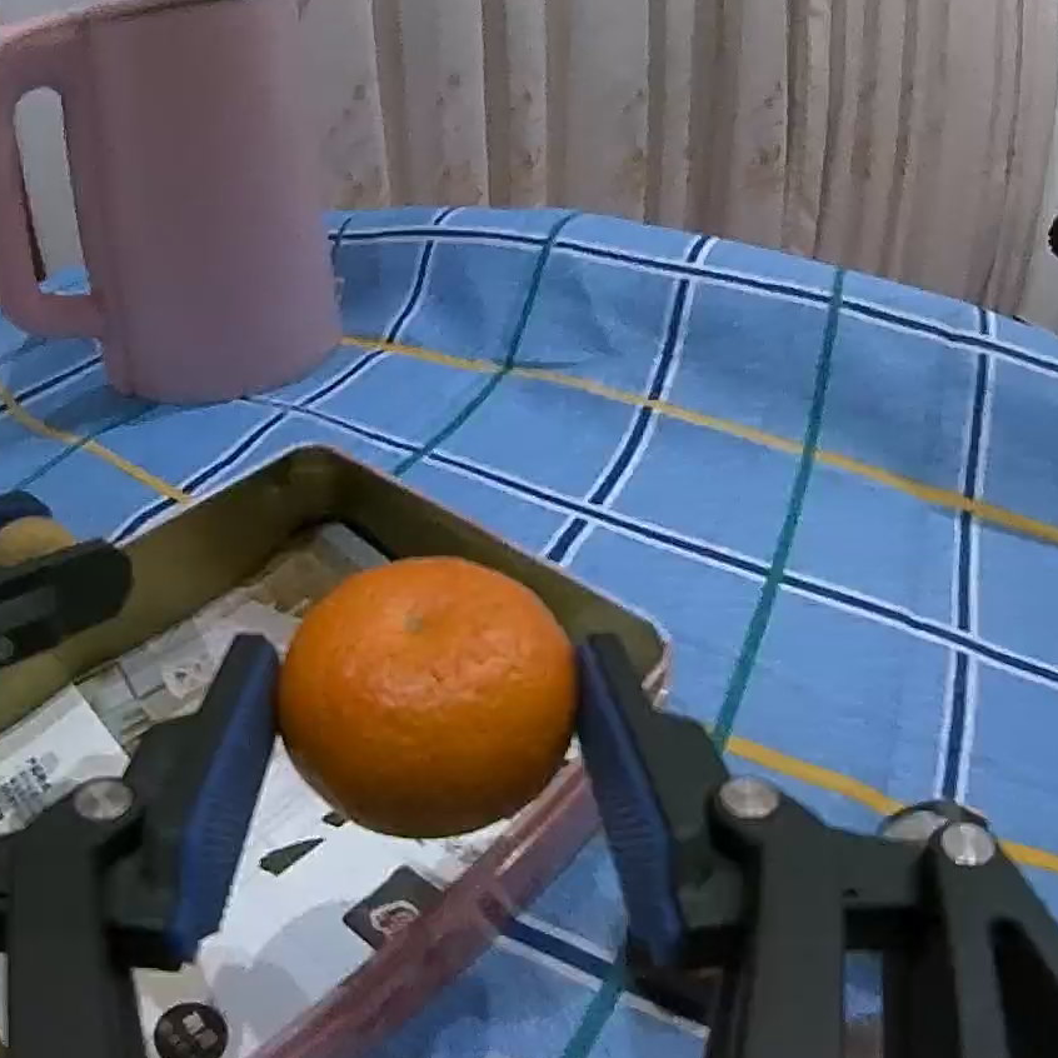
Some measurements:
Q: To pick up the large orange at pixel (425,702), how wide is it across, in meters?
A: 0.044 meters
Q: Find the depth of the pink jug at pixel (189,149). Answer in meters.
A: 0.328 meters
Q: What's the distance from my viewpoint to the large orange at pixel (425,702), in meters?
A: 0.101 meters
